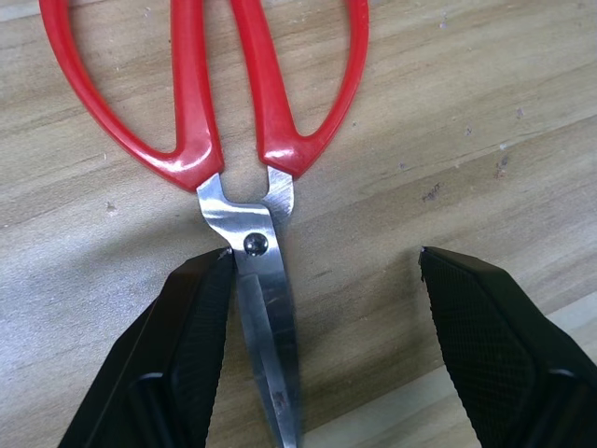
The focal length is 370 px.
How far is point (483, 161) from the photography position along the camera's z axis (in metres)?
0.119

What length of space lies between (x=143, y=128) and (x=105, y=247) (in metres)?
0.034

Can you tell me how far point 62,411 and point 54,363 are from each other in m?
0.012

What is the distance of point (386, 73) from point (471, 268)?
0.216 feet

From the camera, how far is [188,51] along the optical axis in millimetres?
98

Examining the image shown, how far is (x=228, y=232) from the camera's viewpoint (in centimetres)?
9.9

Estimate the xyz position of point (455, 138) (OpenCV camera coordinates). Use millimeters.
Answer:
(51, -28, 117)

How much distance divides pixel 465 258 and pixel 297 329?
0.050m

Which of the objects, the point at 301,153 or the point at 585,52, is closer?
the point at 301,153

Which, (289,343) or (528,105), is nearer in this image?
(289,343)

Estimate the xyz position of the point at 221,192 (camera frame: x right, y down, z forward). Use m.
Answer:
(-0.020, -0.009, 0.100)

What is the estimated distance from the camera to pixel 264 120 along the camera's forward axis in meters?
0.102

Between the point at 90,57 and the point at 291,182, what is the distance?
0.211 feet

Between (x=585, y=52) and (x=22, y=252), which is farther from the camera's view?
(x=585, y=52)

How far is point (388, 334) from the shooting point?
110mm

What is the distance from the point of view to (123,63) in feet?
0.328

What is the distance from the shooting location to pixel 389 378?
0.109 meters

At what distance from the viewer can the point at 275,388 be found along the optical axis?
101 millimetres

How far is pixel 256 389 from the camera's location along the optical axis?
103 millimetres

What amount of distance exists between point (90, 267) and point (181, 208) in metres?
0.028

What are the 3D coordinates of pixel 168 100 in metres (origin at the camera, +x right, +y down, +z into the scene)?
(-0.036, -0.035, 0.102)
